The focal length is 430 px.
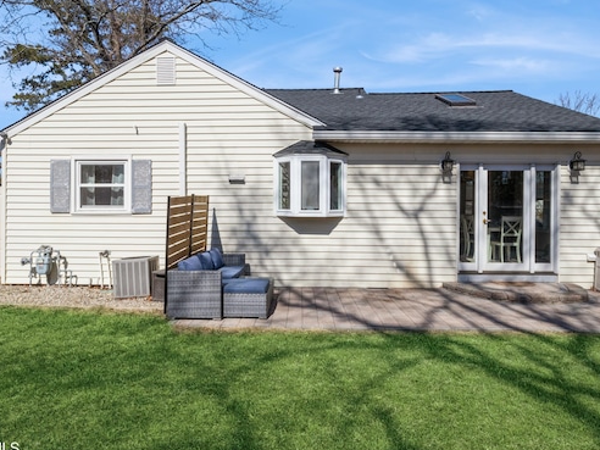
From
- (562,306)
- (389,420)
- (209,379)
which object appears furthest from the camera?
(562,306)

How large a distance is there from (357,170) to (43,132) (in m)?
5.86

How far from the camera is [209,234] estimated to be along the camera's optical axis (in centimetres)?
785

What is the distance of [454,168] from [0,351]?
23.4 feet

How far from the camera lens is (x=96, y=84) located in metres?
7.64

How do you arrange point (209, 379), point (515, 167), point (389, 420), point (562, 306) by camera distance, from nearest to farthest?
point (389, 420) → point (209, 379) → point (562, 306) → point (515, 167)

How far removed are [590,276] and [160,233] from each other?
25.5 feet

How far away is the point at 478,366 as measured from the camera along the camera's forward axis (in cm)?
415

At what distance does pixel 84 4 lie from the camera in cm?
1561

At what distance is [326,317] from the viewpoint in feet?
19.0

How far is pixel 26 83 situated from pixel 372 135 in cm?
1848

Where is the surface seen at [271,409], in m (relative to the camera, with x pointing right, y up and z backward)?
(-0.22, -1.38, -3.26)

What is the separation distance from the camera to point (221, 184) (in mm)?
7808

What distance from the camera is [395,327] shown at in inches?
211

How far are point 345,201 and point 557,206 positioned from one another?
3.75 m

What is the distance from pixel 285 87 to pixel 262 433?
33.1 ft

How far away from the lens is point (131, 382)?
371cm

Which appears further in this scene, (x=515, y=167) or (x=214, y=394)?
(x=515, y=167)

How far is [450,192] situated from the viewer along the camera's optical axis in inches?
305

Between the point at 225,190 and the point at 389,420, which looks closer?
the point at 389,420

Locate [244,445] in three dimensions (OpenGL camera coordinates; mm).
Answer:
(-356, -1407, -2764)

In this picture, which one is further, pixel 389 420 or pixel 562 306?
pixel 562 306

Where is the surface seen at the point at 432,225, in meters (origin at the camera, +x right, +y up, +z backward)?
(2.38, 0.01, -7.78)
